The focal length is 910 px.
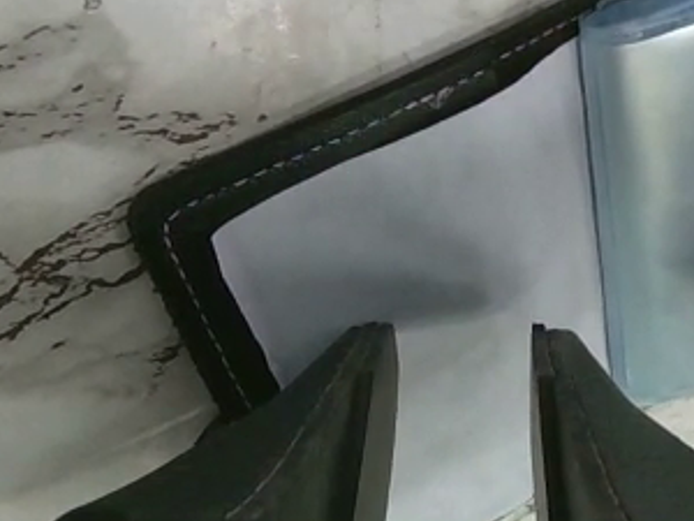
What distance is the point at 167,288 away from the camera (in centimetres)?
13.5

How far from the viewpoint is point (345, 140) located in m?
0.135

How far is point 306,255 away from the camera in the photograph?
142 mm

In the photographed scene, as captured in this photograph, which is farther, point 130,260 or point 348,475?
point 130,260

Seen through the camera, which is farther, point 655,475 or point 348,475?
point 348,475

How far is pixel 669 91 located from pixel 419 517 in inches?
3.93

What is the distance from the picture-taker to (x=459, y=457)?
0.605ft

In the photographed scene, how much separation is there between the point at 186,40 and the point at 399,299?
0.057 metres

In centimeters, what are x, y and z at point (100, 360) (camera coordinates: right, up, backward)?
(-3.5, -1.4, -13.8)

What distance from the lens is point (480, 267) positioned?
16.0 cm

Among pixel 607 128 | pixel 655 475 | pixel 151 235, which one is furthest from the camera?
pixel 607 128

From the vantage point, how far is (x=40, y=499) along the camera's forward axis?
0.145 metres

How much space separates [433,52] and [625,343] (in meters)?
0.084

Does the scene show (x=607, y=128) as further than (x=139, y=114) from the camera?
Yes

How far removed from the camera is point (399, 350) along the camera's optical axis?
0.527 feet

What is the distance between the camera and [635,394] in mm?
198

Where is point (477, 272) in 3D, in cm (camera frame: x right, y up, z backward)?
(2.3, -0.2, -16.1)

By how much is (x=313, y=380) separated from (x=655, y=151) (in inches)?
3.13

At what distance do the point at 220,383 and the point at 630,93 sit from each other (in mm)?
82

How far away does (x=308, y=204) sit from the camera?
0.138m

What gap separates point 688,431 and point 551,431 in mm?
148

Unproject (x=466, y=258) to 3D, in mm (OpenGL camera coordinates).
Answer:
(21, 0, -158)

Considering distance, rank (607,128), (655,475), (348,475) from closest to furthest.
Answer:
1. (655,475)
2. (348,475)
3. (607,128)
